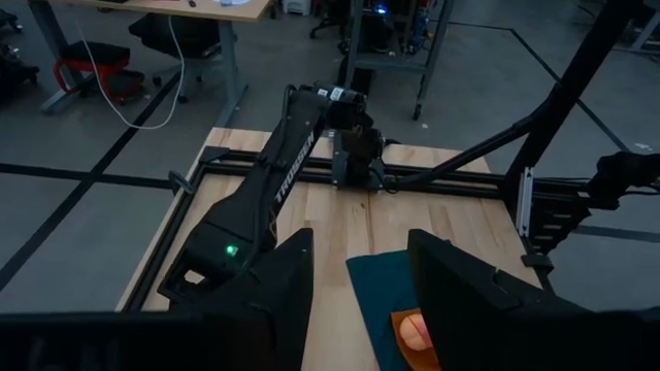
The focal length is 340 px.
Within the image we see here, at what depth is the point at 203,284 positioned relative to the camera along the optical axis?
1.011ft

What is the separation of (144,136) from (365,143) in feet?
6.803

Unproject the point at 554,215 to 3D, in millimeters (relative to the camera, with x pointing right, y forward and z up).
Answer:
(549, 818, -67)

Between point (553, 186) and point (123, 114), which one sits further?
point (123, 114)

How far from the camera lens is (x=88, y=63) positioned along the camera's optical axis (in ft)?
7.728

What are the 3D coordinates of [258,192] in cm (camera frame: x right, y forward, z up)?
(-7.6, 34.1, -0.4)

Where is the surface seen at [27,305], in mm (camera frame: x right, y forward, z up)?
(-1271, 1377, -488)

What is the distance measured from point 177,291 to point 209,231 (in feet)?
0.197

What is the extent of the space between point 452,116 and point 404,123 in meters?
0.447

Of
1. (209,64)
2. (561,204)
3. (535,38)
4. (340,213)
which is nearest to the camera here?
(340,213)

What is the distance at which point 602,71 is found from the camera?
371.6cm

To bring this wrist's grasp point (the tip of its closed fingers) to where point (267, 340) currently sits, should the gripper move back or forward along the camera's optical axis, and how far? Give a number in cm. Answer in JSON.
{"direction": "back", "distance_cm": 5.4}

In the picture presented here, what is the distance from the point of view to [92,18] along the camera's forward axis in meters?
3.574

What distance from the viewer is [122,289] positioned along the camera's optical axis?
1.459 m

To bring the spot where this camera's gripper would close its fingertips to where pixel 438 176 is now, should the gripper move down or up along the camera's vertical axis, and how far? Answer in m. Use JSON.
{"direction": "up", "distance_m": 0.047}

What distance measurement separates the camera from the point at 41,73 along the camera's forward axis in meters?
2.710

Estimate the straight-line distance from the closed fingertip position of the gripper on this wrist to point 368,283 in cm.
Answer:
53.3

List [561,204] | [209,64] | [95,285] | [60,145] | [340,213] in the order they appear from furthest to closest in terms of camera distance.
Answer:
[209,64] > [60,145] > [95,285] > [561,204] > [340,213]

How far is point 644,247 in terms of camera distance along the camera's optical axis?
1906 mm

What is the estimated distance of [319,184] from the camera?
0.804 m

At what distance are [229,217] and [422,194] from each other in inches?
22.93

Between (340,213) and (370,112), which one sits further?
(370,112)

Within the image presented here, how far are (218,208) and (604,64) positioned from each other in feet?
16.677

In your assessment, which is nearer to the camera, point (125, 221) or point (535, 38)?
point (125, 221)

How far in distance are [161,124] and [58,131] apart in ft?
2.123

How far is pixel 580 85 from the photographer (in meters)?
0.599

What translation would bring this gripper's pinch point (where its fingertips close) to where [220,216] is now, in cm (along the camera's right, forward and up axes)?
(-11.9, 21.3, -0.8)
